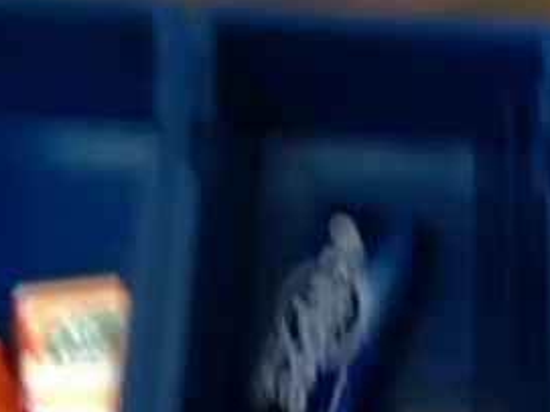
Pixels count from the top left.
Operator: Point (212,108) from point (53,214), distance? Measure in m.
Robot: 0.100
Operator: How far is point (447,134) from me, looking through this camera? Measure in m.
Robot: 0.231
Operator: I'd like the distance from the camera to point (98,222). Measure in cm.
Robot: 25.1
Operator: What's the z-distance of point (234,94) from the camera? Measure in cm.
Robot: 20.5
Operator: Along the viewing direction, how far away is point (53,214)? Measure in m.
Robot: 0.251
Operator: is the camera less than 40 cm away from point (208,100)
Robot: yes
